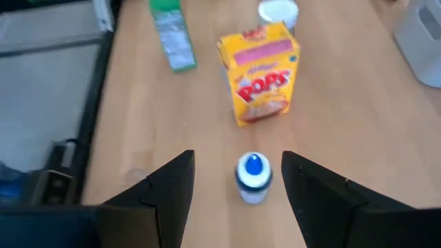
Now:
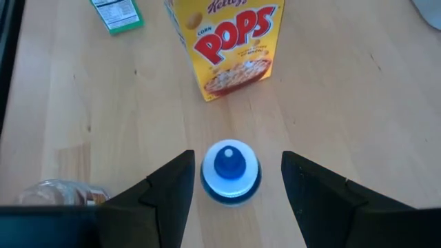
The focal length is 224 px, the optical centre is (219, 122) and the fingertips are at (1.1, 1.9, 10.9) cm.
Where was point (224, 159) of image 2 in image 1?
[251, 161]
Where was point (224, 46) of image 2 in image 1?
[256, 92]
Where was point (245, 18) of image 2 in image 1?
[270, 76]
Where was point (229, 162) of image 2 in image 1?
[254, 163]
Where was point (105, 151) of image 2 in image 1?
[164, 155]
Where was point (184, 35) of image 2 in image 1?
[231, 86]
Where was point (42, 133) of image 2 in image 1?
[122, 140]
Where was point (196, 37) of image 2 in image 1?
[238, 87]
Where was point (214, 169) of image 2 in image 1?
[244, 167]
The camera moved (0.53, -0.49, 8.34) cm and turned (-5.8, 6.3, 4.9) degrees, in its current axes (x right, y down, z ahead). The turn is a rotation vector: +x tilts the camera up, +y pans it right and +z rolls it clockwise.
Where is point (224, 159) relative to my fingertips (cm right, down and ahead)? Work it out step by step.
Match in image 1: (251, 161)
Lens distortion: small
Without the rotation = (251, 161) rotated by (5.8, -6.3, -4.9) degrees = (228, 136)
Parallax in y = 136 - 159 = -23 px
Pixels from centre = 136 - 122 = 14 px
Depth = (focal length · move down - pixels from centre · move ahead) / parallax = (224 · (-0.49) - 14 · 8.34) / (-23) = (-109.76 - 116.76) / (-23) = -226.52 / (-23) = 9.8 cm
Right of the camera = (x - centre x) · depth / focal length = (224 - 219) · 9.8 / 224 = 0.2 cm
Down from the camera = (y - centre y) · depth / focal length = (159 - 122) · 9.8 / 224 = 1.6 cm
From the fingertips = (right, down, depth) - fingertips = (0.2, 1.6, 9.8) - (1.1, 1.9, 10.9) = (-0.9, -0.3, -1.1) cm
If I closed now, would that point be between the fingertips? yes
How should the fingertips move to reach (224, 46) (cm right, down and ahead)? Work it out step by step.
Match in image 1: (256, 92)
Lens distortion: small
Without the rotation = (256, 92) rotated by (5.8, -6.3, -4.9) degrees = (228, 67)
Parallax in y = 67 - 46 = 21 px
Pixels from centre = 67 - 122 = -55 px
Depth = (focal length · move down - pixels from centre · move ahead) / parallax = (224 · (-0.49) - (-55) · 8.34) / 21 = (-109.76 - (-458.7)) / 21 = 348.94 / 21 = 16.6 cm
Right of the camera = (x - centre x) · depth / focal length = (224 - 219) · 16.6 / 224 = 0.4 cm
Down from the camera = (y - centre y) · depth / focal length = (46 - 122) · 16.6 / 224 = -5.6 cm
From the fingertips = (right, down, depth) - fingertips = (0.4, -5.6, 16.6) - (1.1, 1.9, 10.9) = (-0.7, -7.5, 5.7) cm
If I closed now, would that point be between the fingertips? no
